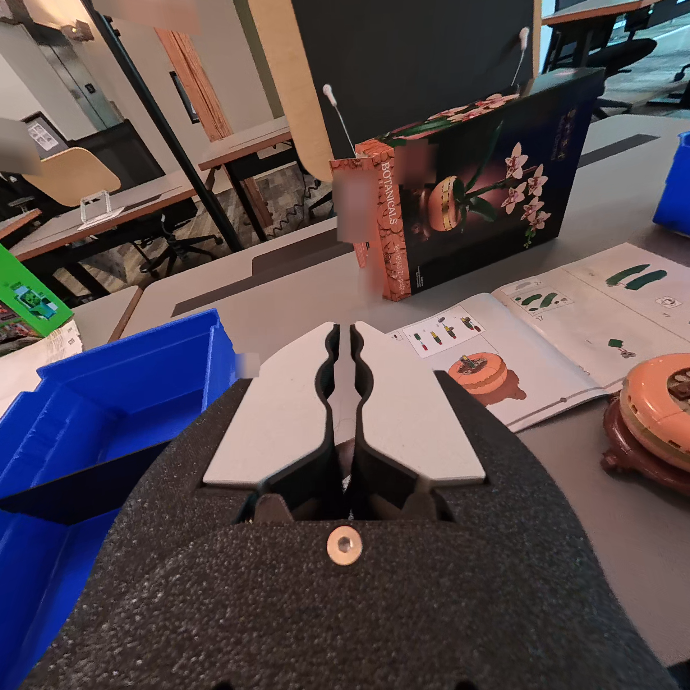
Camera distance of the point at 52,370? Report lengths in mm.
Roughly 328 millimeters from the viewpoint.

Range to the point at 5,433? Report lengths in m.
Somewhere near 0.273 meters.

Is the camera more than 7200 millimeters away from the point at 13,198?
no

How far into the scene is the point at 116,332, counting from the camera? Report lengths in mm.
The camera is 559 millimeters from the point at 116,332.

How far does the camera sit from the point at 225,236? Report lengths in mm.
Maybe 1578 millimeters.

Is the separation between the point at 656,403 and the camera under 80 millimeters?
no

